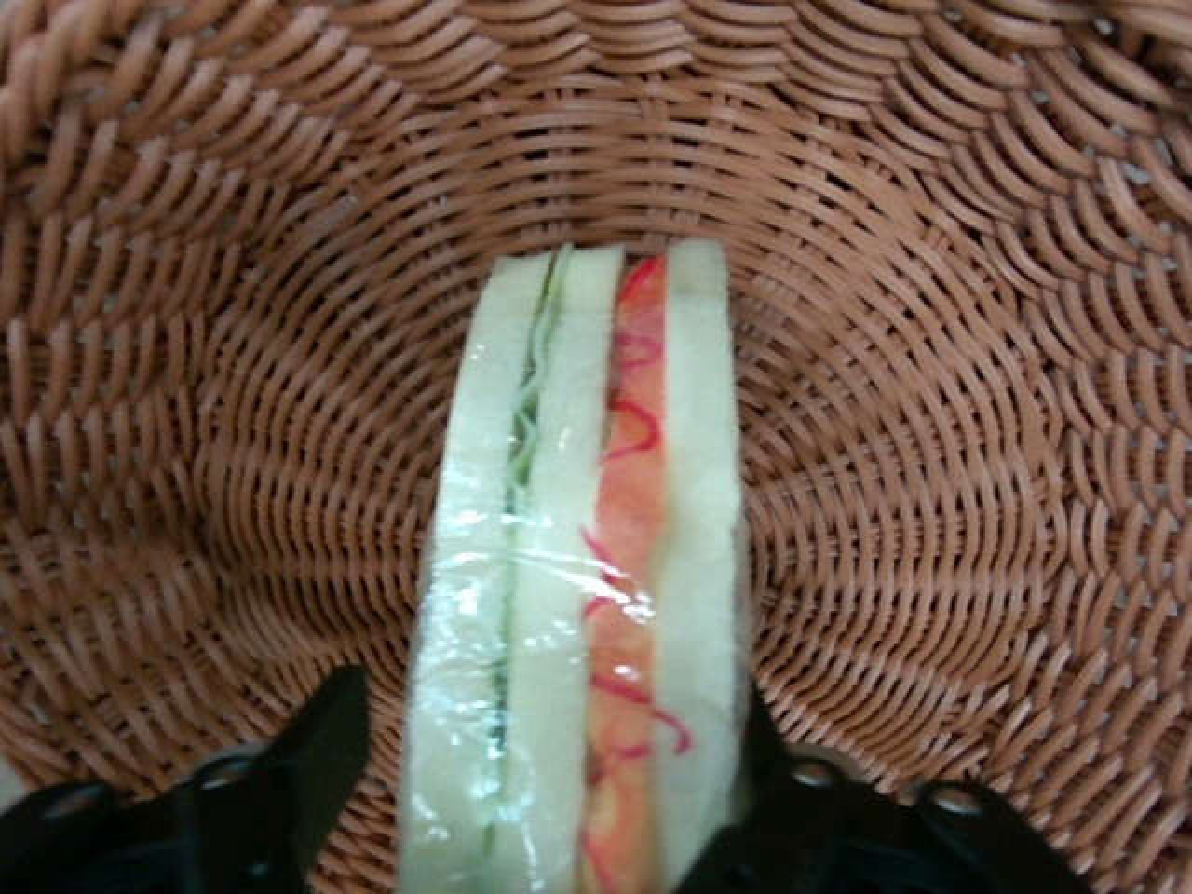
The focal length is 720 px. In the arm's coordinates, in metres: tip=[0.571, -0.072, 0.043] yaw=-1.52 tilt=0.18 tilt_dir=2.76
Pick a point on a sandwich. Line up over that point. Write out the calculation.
Sandwich: pixel (580, 596)
Spot straight below the gripper: (563, 614)
Offset right in the picture ≈ 0.011 m
Offset up in the picture ≈ 0.047 m
Picture right, in the arm's axes = (cos(yaw), sin(yaw)) = (cos(-1.52), sin(-1.52)) = (0.051, -0.999)
Picture up, in the arm's axes = (-sin(yaw), cos(yaw)) = (0.999, 0.051)
Move = offset right × picture right + offset up × picture up = 0.011 × (0.051, -0.999) + 0.047 × (0.999, 0.051) = (0.048, -0.009) m
Target = tip + move = (0.571, -0.072) + (0.048, -0.009) = (0.619, -0.081) m
Length of the move = √(0.048² + (-0.009)²) = 0.049 m
Already lined up (within 0.02 m)? 0.049 ≥ 0.02, so no
